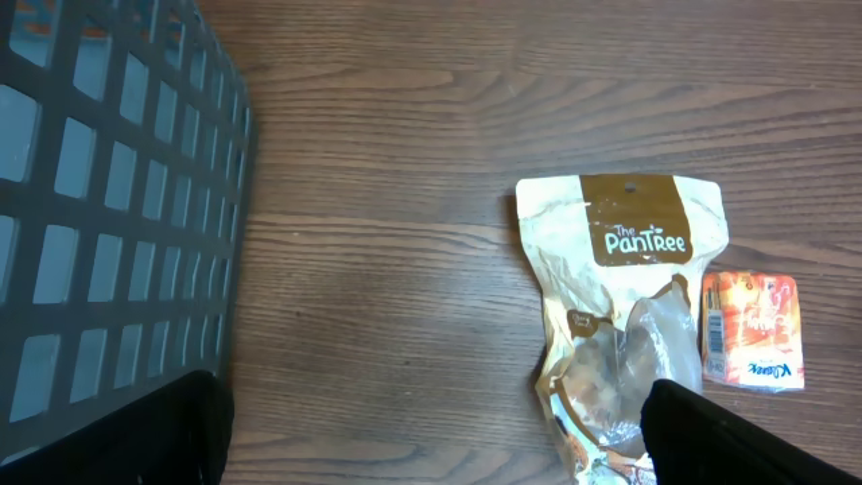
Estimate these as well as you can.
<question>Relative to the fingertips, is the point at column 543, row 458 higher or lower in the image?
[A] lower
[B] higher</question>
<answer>A</answer>
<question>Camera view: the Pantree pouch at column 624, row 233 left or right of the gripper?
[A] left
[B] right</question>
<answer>B</answer>
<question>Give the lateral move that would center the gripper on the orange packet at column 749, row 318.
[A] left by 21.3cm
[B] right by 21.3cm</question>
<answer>B</answer>
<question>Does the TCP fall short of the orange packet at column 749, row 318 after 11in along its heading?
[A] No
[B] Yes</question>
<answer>A</answer>
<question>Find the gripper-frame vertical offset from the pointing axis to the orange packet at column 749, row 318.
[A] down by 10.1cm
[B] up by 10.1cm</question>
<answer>A</answer>
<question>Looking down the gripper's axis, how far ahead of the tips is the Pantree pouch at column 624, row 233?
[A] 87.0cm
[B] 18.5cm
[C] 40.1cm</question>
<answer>B</answer>
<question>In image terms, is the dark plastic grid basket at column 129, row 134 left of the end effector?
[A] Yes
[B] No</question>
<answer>A</answer>
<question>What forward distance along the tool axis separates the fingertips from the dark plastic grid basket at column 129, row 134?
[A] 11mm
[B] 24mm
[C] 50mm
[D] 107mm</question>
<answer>D</answer>
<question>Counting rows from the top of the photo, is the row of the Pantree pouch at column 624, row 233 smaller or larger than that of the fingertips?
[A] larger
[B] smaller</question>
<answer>B</answer>
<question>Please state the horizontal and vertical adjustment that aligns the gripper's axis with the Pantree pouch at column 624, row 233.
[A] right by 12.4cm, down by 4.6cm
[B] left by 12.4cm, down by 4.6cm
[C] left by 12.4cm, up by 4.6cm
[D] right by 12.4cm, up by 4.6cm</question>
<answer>A</answer>
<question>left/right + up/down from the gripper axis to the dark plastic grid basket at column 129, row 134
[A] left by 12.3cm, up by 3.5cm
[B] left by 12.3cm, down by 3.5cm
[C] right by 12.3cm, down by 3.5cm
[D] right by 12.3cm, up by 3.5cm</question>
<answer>A</answer>
